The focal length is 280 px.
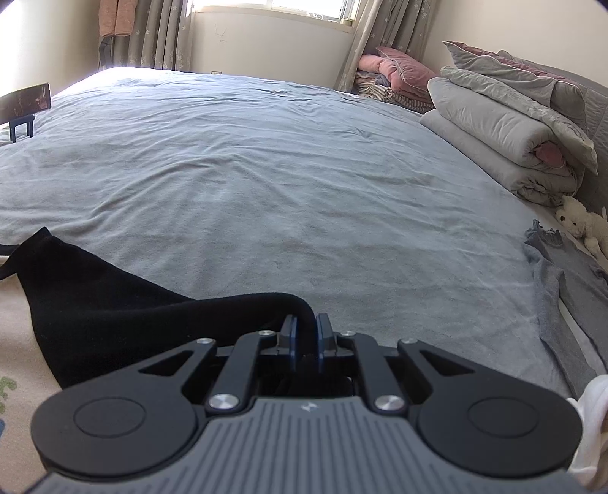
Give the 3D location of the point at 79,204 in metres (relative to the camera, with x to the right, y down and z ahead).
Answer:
(-0.254, -0.054, 0.237)

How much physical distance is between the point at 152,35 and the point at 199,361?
2361 millimetres

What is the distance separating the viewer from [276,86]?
0.985m

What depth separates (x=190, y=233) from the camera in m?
0.242

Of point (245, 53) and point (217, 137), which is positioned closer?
point (217, 137)

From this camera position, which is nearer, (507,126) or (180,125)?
(180,125)

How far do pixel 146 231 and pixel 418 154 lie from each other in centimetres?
62.2

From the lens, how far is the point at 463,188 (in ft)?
1.735

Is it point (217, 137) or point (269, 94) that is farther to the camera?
point (269, 94)

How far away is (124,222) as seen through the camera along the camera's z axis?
0.765 ft

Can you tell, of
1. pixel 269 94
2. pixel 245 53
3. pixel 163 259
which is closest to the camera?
pixel 163 259

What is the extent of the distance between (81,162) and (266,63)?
2.053 meters

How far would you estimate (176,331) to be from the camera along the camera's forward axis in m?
0.142

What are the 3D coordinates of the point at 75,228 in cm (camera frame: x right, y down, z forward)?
(-22.8, -2.4, 21.0)

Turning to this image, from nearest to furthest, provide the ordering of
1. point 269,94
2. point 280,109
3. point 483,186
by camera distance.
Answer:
point 483,186
point 280,109
point 269,94

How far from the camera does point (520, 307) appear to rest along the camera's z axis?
0.895ft

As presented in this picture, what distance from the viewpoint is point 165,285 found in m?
0.195

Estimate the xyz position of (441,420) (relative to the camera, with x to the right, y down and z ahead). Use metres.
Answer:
(0.029, 0.035, 0.047)

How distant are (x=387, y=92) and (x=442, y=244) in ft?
5.413

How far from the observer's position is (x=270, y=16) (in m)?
1.594

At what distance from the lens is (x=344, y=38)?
1774 millimetres

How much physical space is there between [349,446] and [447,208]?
18.13 inches

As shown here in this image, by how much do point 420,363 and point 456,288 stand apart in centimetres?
23.7
